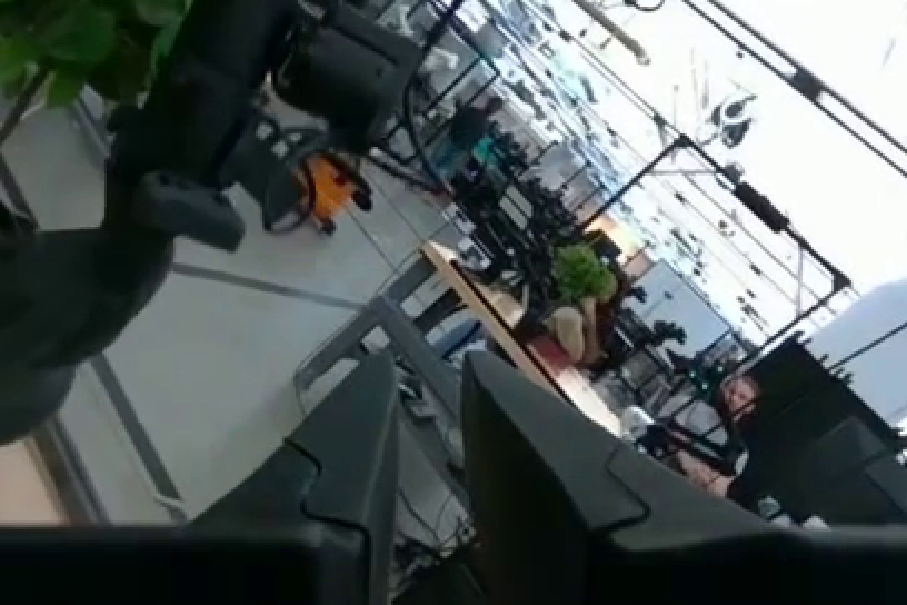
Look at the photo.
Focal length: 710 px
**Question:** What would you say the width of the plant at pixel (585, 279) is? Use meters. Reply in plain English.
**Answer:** Measured across, the plant at pixel (585, 279) comes to 0.201 meters.

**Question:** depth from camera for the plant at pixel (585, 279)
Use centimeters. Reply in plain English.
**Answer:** The plant at pixel (585, 279) is at a depth of 264.2 centimeters.

